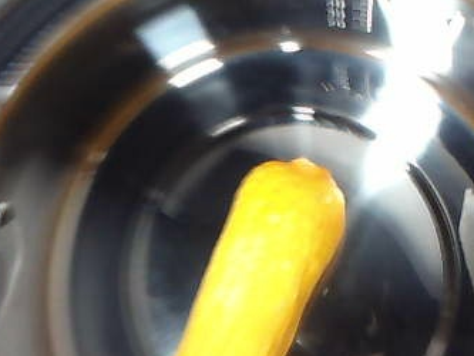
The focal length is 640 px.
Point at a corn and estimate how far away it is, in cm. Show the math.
Pixel: (256, 294)
Edge pixels: (197, 290), (296, 331)
Size in the image = √((296 − 197)² + (331 − 290)²) = 107 px
True size ≈ 3.6 cm
Distance from the camera = focal length × true size ÷ size in the image = 640 × 3.6 ÷ 107 = 21.5 cm
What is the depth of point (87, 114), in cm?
23.5
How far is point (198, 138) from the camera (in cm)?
26.8
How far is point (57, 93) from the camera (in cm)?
22.1
